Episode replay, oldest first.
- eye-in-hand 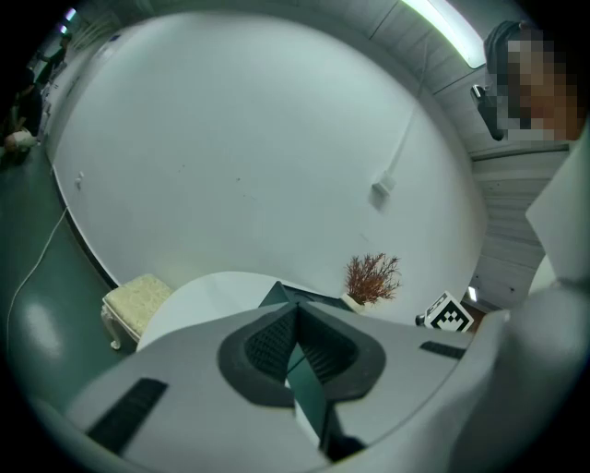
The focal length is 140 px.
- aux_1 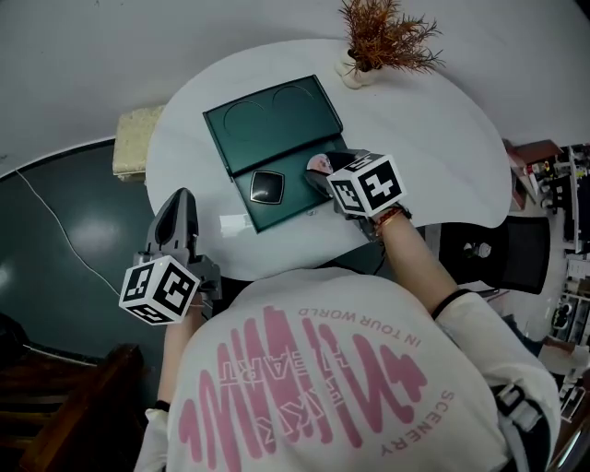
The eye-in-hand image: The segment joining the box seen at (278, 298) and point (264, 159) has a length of 48 cm.
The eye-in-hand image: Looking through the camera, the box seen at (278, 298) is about 23 cm away.
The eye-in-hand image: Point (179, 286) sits 49 cm from the camera.
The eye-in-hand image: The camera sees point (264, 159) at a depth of 49 cm.
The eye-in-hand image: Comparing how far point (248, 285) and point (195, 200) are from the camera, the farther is point (195, 200).
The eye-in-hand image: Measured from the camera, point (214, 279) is 27 cm away.
